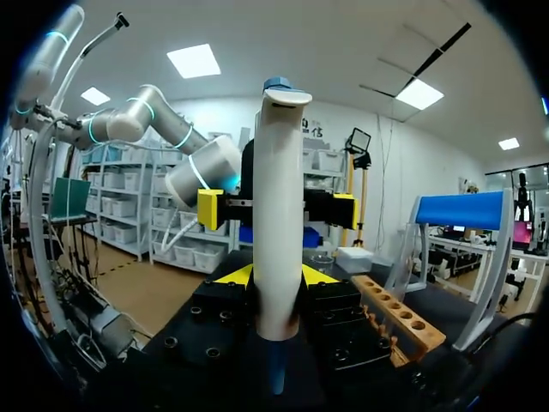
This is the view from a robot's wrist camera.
Is the spot at pixel (392,193) out past 1 m from the camera?
(A) Yes
(B) No
(A) Yes
Now find how far the spot at pixel (402,221) is from the wooden rack at (396,313).
(A) 2.96 m
(B) 0.86 m
(C) 1.96 m
(D) 1.30 m
(A) 2.96 m
Which object lies further away from the lens, the spot at pixel (226,114) or the wooden rack at (396,313)?
(A) the wooden rack at (396,313)
(B) the spot at pixel (226,114)
(B) the spot at pixel (226,114)
Tell me if the spot at pixel (245,110) is farther away than the pipette at (277,196).
(A) Yes
(B) No
(A) Yes
For the spot at pixel (310,238) and the spot at pixel (335,136), whose distance to the camera is larger?
(A) the spot at pixel (310,238)
(B) the spot at pixel (335,136)
(B) the spot at pixel (335,136)
